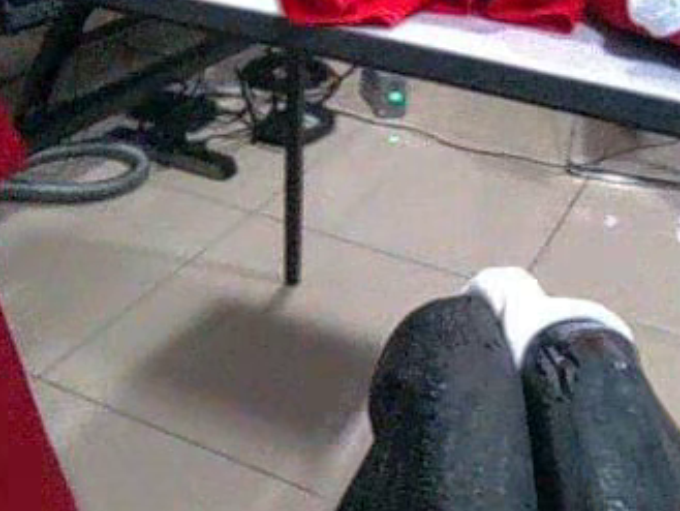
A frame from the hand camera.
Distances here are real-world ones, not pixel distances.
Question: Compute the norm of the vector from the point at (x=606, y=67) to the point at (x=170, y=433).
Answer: Around 87.5 cm.

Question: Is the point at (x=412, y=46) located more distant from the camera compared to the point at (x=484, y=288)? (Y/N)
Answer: Y.

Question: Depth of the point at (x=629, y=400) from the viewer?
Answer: Around 7.0 cm.

